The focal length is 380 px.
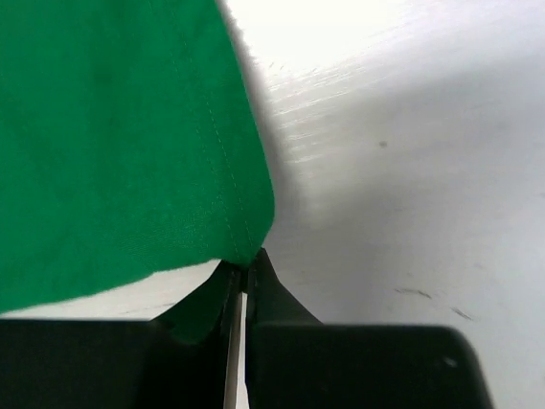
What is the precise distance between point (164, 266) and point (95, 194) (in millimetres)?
44

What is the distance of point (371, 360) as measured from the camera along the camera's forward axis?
32mm

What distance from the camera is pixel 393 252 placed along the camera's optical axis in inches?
6.05

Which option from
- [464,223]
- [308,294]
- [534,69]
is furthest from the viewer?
[308,294]

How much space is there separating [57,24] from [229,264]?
106mm

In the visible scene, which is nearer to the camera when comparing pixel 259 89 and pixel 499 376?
pixel 259 89

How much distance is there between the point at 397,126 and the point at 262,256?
0.067 m

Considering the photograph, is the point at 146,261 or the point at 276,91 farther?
the point at 146,261

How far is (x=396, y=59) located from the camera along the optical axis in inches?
5.05

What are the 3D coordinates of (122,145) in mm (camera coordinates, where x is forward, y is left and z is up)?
(149, 60, 24)

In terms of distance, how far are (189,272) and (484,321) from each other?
0.130 meters

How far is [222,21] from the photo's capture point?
129 millimetres

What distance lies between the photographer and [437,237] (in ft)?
0.488

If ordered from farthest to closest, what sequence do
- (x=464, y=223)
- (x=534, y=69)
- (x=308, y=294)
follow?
(x=308, y=294) → (x=464, y=223) → (x=534, y=69)

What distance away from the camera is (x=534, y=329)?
0.514ft

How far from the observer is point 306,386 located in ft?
0.099

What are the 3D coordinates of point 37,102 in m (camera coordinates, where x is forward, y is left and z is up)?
(0.147, 0.093, 0.041)

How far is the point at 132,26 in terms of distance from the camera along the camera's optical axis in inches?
5.17

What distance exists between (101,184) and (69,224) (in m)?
0.029

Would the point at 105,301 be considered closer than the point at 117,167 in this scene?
No

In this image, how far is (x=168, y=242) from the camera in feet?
0.543

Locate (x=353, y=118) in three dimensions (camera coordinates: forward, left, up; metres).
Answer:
(0.137, -0.029, 0.031)

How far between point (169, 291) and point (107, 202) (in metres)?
0.050
